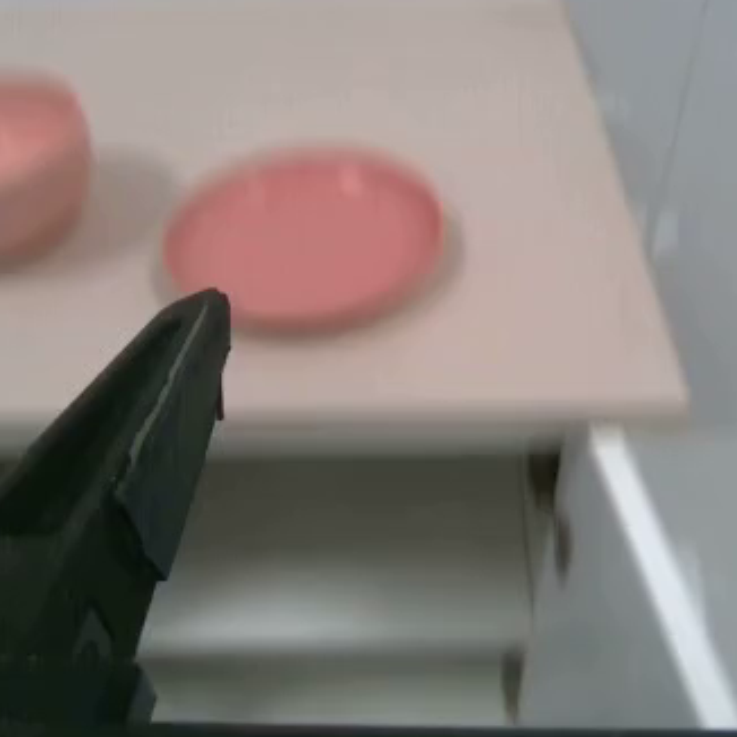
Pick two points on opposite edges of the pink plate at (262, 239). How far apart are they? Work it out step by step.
True size ≈ 17.6 cm
Opposite edges: (166, 239), (441, 239)
Size in the image = 441 - 166 = 275 px
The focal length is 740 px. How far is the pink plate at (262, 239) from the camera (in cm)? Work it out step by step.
Depth = focal length × true size / size in the image = 740 × 17.6 / 275 = 47.4 cm
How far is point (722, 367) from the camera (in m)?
1.28
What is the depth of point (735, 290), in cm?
116.5
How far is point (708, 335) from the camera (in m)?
1.24
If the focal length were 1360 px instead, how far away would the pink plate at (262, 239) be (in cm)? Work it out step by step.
Depth = focal length × true size / size in the image = 1360 × 17.6 / 275 = 87.0 cm
